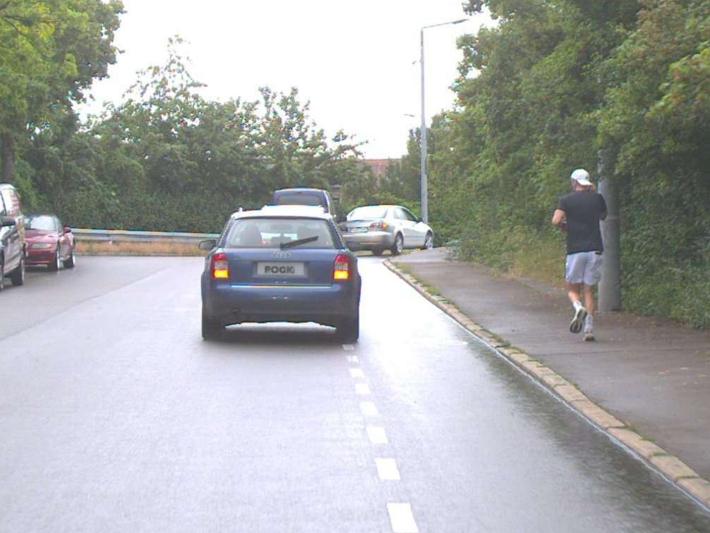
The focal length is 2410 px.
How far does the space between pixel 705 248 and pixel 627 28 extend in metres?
2.78

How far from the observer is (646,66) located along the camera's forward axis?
2623 cm

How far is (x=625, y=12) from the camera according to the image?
28917 millimetres

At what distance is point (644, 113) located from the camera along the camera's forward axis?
87.3ft

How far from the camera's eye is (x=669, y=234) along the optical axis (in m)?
33.4

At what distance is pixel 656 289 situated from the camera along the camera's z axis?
108 feet

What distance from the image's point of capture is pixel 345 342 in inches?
1052

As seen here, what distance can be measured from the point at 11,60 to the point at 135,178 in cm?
2525

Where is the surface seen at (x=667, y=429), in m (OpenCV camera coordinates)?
(2.06, 1.07, 15.97)

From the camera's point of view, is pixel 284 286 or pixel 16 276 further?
pixel 16 276

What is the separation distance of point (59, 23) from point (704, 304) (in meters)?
28.1

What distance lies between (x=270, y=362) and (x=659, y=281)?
10.9m

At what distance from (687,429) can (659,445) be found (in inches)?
42.6

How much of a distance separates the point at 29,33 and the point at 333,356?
108 feet

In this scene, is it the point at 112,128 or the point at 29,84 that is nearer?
the point at 29,84

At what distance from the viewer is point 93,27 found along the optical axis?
209 ft

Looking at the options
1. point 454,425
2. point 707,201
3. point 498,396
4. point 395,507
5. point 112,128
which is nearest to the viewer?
point 395,507

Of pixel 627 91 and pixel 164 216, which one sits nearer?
pixel 627 91

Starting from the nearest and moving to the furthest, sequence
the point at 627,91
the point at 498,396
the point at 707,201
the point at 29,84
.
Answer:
1. the point at 498,396
2. the point at 707,201
3. the point at 627,91
4. the point at 29,84

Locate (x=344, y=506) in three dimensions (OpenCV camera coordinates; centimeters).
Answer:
(-5, 117, 1183)

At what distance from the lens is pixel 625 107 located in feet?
97.9

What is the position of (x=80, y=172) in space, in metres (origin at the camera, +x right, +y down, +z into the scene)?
(-8.54, -2.89, 74.83)

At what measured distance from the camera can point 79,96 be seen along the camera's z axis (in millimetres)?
66847
